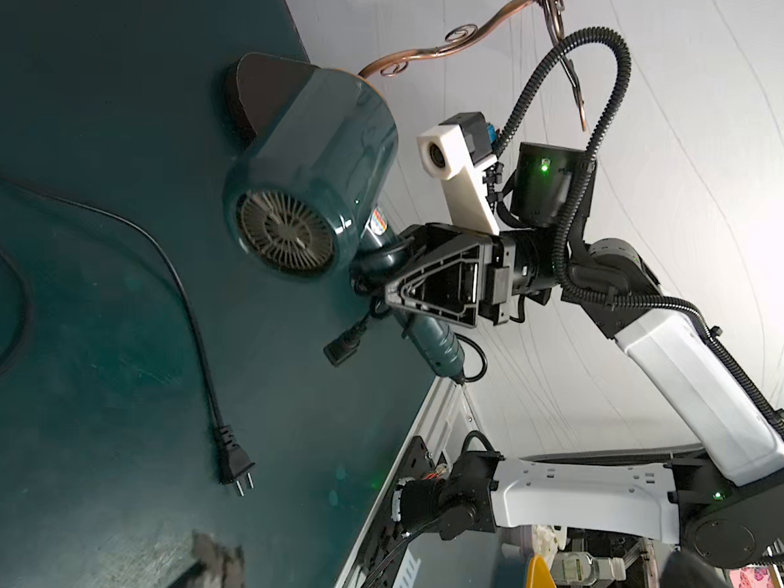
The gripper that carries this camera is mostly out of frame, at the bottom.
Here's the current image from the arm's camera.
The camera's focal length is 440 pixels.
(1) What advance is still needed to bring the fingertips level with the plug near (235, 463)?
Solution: 8.8 in
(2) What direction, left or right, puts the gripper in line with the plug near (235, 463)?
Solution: Left
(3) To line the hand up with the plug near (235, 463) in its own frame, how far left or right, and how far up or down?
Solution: Left 7.2 in and down 7.1 in
